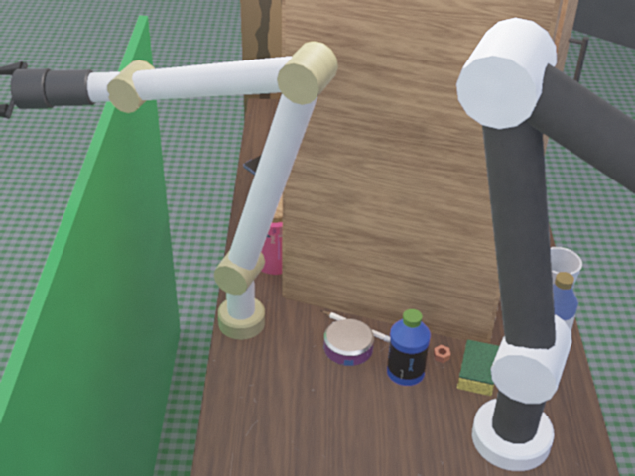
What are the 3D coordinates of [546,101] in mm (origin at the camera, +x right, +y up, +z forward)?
(260, 155, 1039)

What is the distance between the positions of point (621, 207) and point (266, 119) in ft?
5.480

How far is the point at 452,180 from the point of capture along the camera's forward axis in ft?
4.616

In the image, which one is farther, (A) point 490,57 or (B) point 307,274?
(B) point 307,274

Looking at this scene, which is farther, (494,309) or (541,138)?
(494,309)

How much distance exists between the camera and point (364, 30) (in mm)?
1295

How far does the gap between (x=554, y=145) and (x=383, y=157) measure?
7.644 ft

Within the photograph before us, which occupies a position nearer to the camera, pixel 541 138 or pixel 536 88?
pixel 536 88

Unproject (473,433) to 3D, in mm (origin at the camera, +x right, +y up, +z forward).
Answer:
(244, -306, 1429)

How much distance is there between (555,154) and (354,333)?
2.205 metres

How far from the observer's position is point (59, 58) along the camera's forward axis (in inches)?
158.71

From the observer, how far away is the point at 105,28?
4257mm

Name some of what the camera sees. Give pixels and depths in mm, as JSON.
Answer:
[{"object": "can", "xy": [348, 342], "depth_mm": 1547}, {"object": "bottle", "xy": [408, 349], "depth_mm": 1467}]

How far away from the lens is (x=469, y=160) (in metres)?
1.375

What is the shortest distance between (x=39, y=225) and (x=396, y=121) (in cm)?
206.4

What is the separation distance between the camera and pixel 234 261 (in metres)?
1.499

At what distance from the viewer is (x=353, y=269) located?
158.1cm

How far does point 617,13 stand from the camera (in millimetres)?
4175
